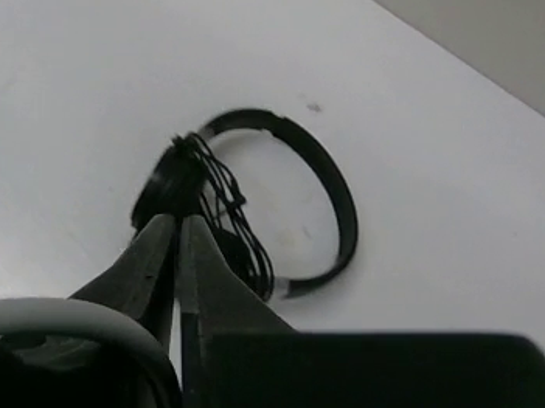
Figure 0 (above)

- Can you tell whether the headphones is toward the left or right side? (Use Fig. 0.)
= left
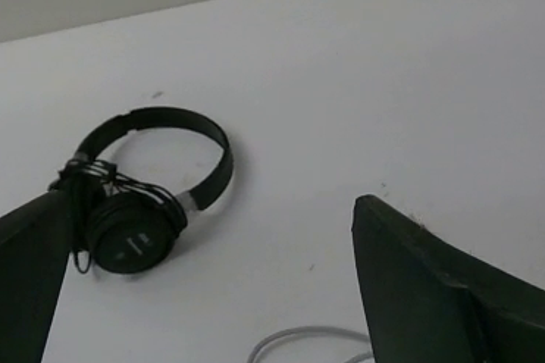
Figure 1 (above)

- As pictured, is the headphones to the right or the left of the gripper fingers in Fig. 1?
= left
